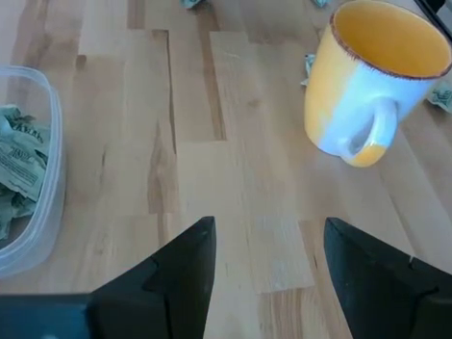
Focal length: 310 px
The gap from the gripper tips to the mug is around 13.4 cm.
